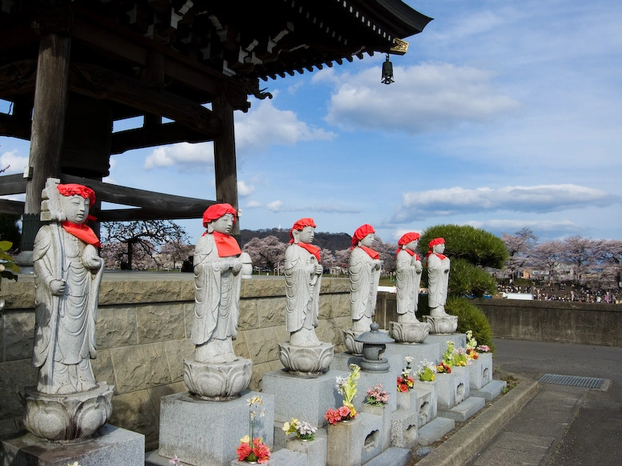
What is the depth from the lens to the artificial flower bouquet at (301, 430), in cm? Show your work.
Edge pixels: (283, 424), (315, 434)
Physical size across the view ~ 31.4 cm
Apparent size = sqrt((315 - 283)**2 + (434 - 424)**2) = 34 px
Focal length ~ 520 px
Depth = focal length * physical size / apparent size = 520 * 31.4 / 34 = 480.2 cm
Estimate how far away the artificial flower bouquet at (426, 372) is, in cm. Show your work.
Edge pixels: (425, 359), (425, 381)
Physical size across the view ~ 32.5 cm
Apparent size = 381 - 359 = 22 px
Depth = focal length * physical size / apparent size = 520 * 32.5 / 22 = 768.2 cm
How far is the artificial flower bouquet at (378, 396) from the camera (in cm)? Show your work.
Edge pixels: (365, 397), (389, 397)
Physical size across the view ~ 27.8 cm
Apparent size = 389 - 365 = 24 px
Depth = focal length * physical size / apparent size = 520 * 27.8 / 24 = 602.3 cm
